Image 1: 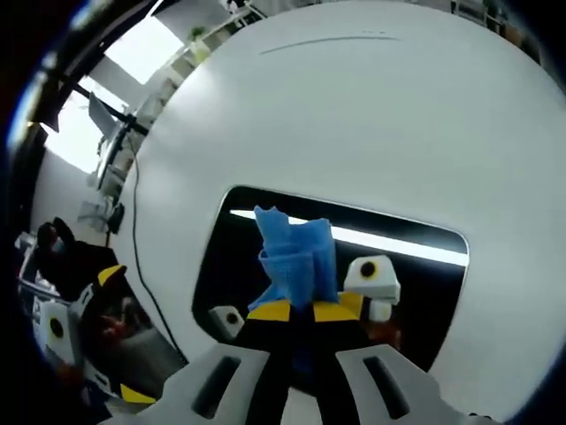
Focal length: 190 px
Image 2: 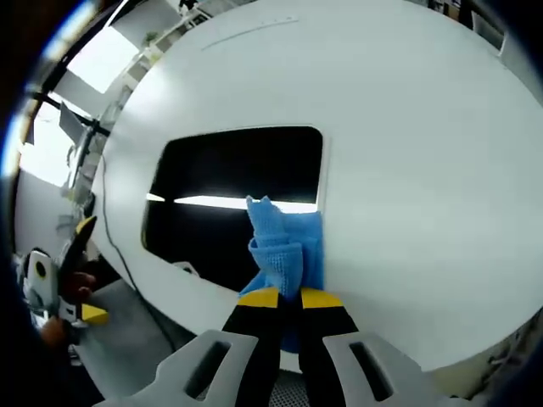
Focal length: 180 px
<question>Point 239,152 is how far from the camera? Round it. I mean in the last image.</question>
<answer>17 cm</answer>
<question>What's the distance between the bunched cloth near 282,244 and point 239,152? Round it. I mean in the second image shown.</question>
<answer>11 cm</answer>
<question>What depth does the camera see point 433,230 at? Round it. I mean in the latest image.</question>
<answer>11 cm</answer>
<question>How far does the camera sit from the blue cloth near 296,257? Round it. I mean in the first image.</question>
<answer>10 cm</answer>
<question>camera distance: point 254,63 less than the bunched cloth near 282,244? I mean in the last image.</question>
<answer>No</answer>
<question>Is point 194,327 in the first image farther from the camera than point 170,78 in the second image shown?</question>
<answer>No</answer>
